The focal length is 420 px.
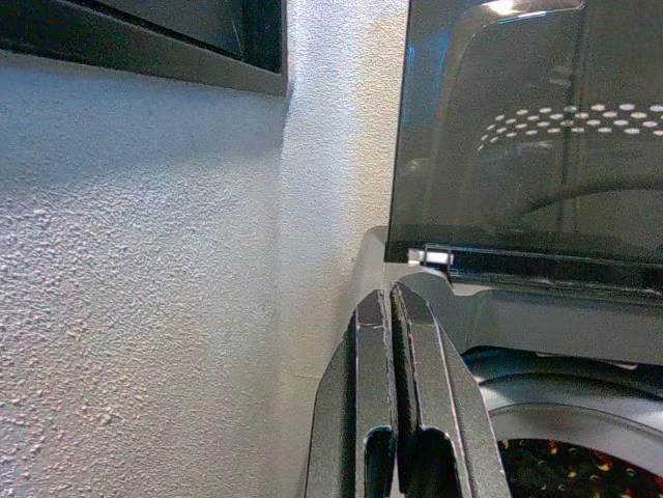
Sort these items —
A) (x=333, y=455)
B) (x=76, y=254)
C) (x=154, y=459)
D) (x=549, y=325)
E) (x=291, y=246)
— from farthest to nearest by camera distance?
1. (x=291, y=246)
2. (x=549, y=325)
3. (x=154, y=459)
4. (x=76, y=254)
5. (x=333, y=455)

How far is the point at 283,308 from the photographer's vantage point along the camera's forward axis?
2.048 feet

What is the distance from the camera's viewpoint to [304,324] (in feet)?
2.17

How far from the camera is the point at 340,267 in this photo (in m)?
0.63

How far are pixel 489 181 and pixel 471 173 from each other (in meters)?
0.02

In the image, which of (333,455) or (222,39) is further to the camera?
(222,39)

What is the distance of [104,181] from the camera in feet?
0.73

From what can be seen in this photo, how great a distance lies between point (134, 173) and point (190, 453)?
0.24 metres

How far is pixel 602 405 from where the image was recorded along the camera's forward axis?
46.1cm

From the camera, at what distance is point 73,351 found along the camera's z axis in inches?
8.24

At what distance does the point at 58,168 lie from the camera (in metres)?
0.19

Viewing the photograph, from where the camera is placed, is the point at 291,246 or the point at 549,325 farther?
the point at 291,246

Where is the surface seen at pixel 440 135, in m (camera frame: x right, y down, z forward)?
(0.098, -0.107, 0.399)

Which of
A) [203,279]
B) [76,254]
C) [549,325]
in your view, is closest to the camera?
[76,254]

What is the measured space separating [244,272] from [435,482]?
1.301 ft

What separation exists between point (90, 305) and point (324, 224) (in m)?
0.41

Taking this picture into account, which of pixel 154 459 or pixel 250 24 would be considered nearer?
pixel 154 459

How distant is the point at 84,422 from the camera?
0.723ft

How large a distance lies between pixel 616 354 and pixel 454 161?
0.829 ft

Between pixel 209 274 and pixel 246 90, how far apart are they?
0.562 ft

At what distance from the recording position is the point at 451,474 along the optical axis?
64mm

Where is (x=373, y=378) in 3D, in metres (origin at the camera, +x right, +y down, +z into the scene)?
(0.007, 0.024, 0.078)

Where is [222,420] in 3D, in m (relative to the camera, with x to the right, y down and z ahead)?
(-0.115, 0.173, 0.417)
